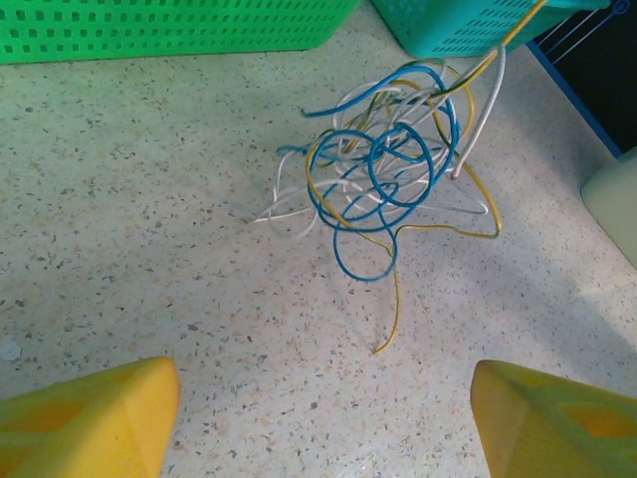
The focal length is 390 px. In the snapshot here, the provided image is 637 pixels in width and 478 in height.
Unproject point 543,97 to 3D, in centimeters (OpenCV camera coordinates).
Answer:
(28.9, -18.1, 49.2)

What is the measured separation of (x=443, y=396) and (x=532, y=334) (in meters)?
0.11

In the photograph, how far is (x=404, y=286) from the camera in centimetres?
26.0

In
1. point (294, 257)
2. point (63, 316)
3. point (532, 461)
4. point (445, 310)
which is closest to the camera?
point (532, 461)

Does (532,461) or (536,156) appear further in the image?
(536,156)

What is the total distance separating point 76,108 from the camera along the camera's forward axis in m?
0.21

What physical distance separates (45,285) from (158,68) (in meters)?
0.15

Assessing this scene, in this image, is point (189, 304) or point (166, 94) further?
point (166, 94)

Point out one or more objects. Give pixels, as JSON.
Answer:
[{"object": "cables", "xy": [388, 169]}]

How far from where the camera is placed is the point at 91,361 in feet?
0.55

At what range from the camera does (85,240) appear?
18.6 cm

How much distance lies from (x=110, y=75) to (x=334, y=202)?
158mm

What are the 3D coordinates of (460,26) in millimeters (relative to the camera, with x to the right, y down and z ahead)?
(126, -188, 340)

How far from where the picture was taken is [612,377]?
12.34 inches

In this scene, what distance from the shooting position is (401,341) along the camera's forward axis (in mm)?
240

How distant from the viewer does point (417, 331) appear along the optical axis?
0.25 meters

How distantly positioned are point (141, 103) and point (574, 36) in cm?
60.4

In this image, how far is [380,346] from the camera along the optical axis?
23.3cm
